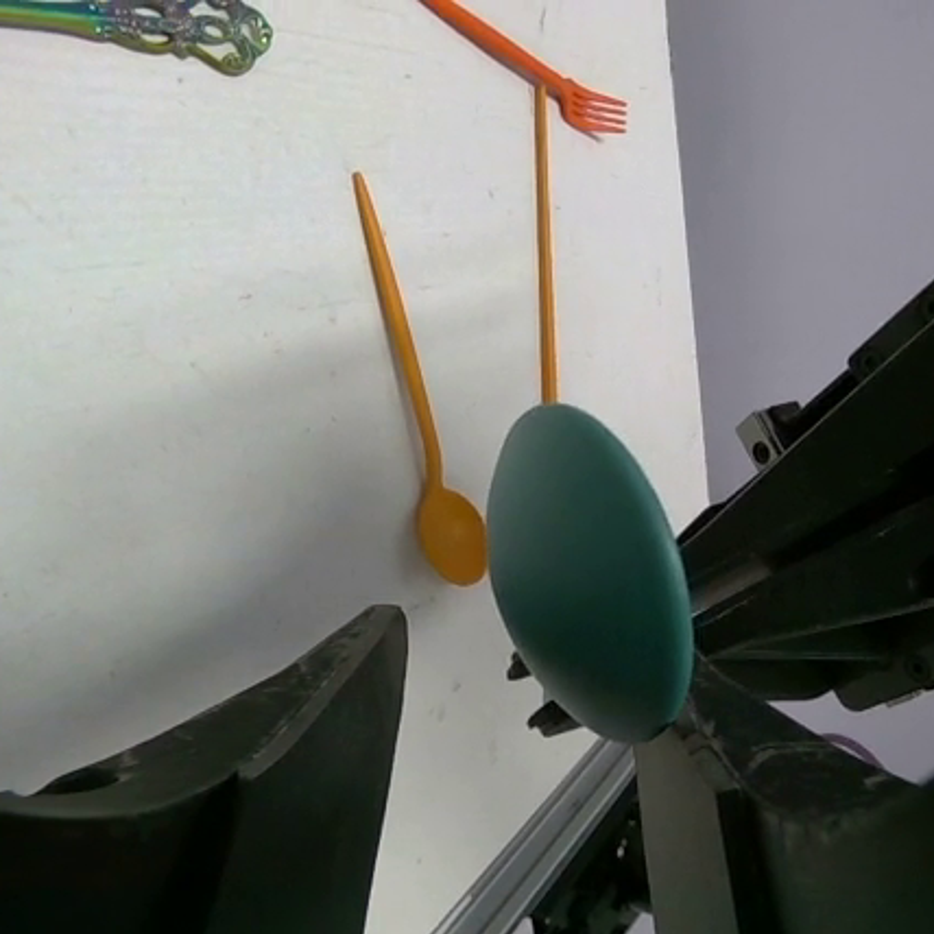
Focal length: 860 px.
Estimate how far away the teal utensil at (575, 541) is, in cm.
10.2
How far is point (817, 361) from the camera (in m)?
0.670
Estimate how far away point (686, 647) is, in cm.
9.4
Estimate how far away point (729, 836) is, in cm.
6.6
